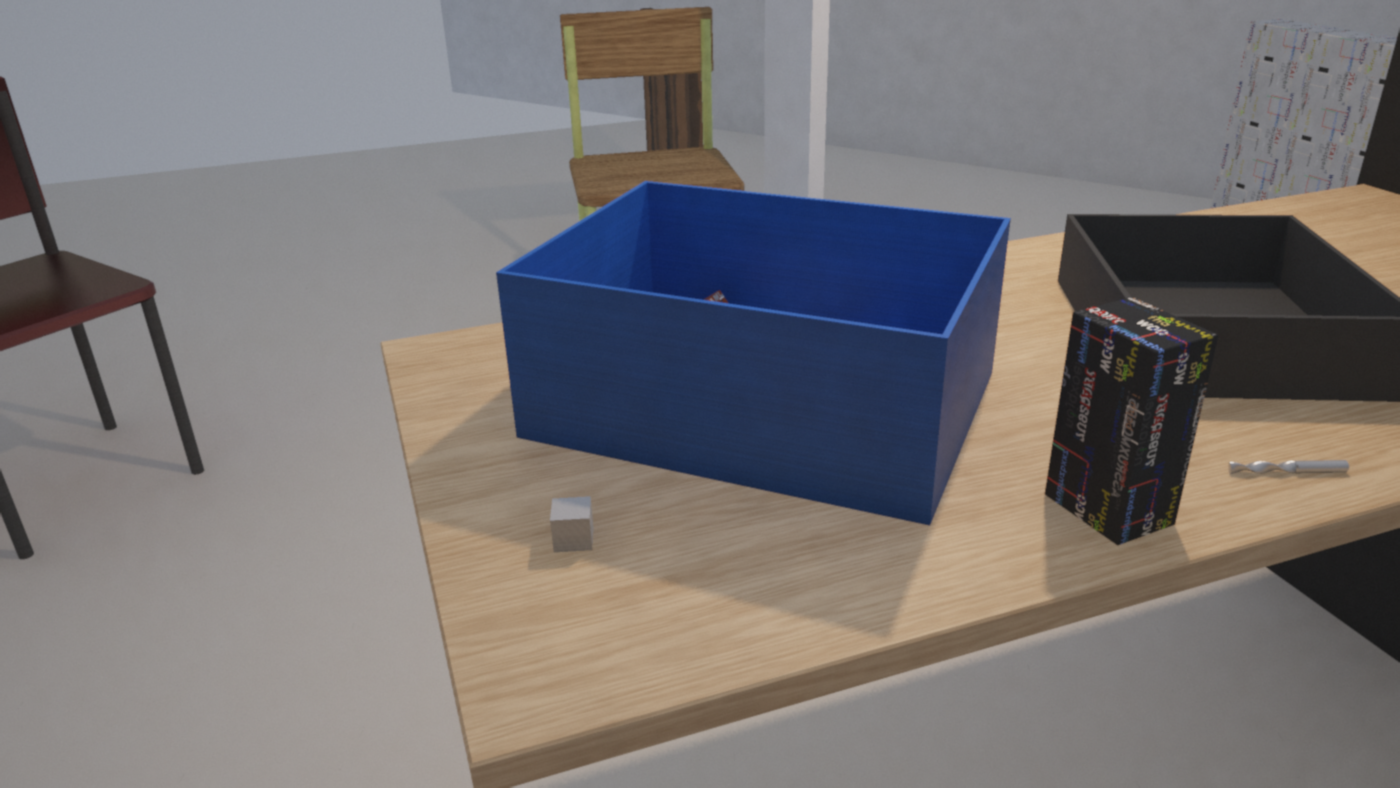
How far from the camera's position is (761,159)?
4.637 meters

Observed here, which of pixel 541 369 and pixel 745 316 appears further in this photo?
pixel 541 369

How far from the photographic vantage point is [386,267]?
3536mm

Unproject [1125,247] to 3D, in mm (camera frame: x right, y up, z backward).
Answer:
(528, 182, -1284)

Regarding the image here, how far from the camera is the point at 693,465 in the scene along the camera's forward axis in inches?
36.44

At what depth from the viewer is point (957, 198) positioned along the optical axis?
4059mm

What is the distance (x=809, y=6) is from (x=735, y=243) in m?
1.259

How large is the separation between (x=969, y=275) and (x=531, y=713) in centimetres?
63.0

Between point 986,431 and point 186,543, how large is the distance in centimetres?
177.7

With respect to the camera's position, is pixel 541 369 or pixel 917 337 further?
pixel 541 369

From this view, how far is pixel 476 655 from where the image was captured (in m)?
0.729

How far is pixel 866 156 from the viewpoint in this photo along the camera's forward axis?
4.637 meters

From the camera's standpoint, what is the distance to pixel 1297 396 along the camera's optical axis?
40.34 inches

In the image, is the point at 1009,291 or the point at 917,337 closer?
the point at 917,337

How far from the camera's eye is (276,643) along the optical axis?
1.853m

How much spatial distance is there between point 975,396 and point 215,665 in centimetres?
145.5

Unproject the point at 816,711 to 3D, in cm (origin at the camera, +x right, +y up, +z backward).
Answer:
(18.9, -51.4, -167.5)
